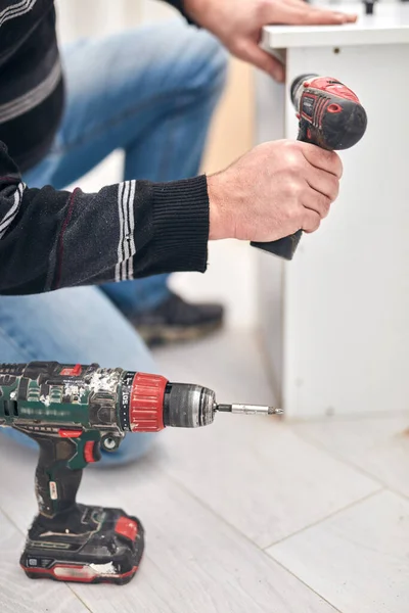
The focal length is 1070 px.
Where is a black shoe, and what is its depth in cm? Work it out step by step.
Position in the image: (178, 321)
Endpoints: (135, 326), (222, 315)
Apparent size = sqrt((222 - 135)^2 + (326 - 315)^2) = 88 px
True size: about 13.4 cm
Distance = focal length * true size / apparent size = 1070 * 13.4 / 88 = 162.9 cm
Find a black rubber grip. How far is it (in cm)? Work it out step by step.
Position in the image: (55, 476)
Endpoints: (55, 437), (56, 515)
Apparent size = sqrt((56 - 55)^2 + (515 - 437)^2) = 78 px
True size: about 8.0 cm
Distance = focal length * true size / apparent size = 1070 * 8.0 / 78 = 109.7 cm
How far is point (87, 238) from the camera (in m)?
1.012
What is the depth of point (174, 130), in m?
1.562
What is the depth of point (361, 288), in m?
1.329
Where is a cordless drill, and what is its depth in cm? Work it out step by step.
Position in the image: (321, 130)
Endpoints: (280, 256), (337, 81)
Apparent size = sqrt((337 - 280)^2 + (256 - 81)^2) = 184 px
True size: about 16.8 cm
Distance = focal length * true size / apparent size = 1070 * 16.8 / 184 = 97.7 cm
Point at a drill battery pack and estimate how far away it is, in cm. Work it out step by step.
Position in the image: (85, 547)
Endpoints: (23, 552), (143, 541)
Apparent size = sqrt((143 - 23)^2 + (552 - 541)^2) = 121 px
True size: about 12.6 cm
Distance = focal length * true size / apparent size = 1070 * 12.6 / 121 = 111.4 cm
